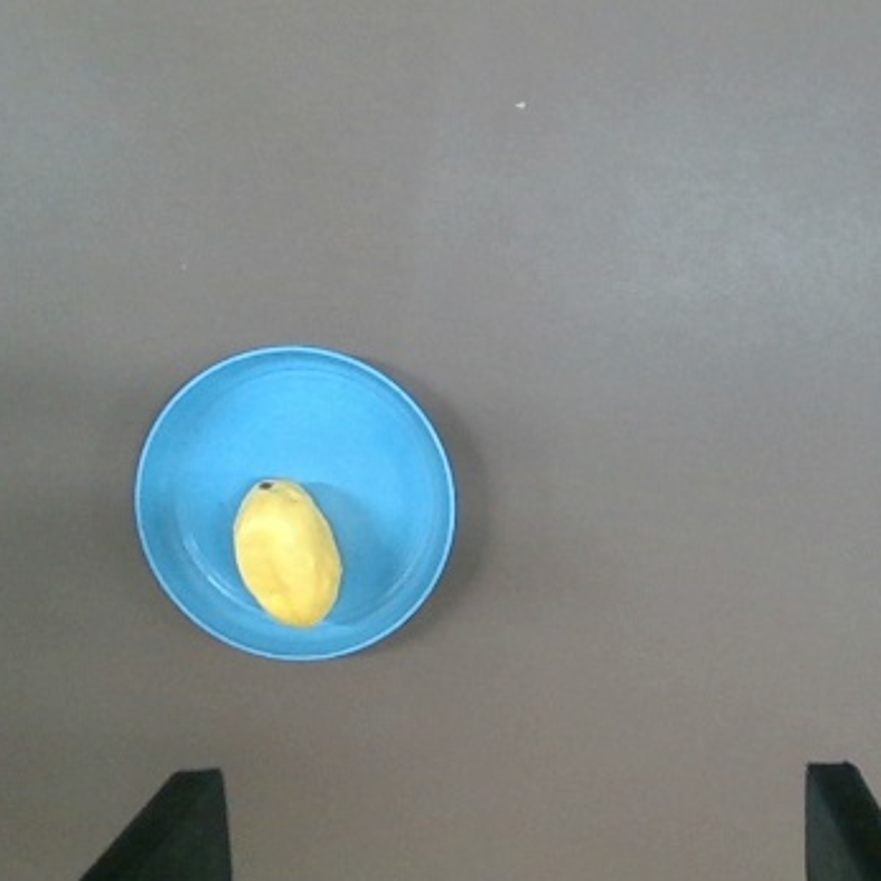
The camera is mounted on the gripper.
Tell me the sideways offset of the yellow potato at x=285, y=547 relative to the end effector. Reply in plain English.
15.7 centimeters to the left, roughly.
What's the distance from my viewpoint to the yellow potato at x=285, y=547? Reply in plain English.
It's 56.6 centimeters away.
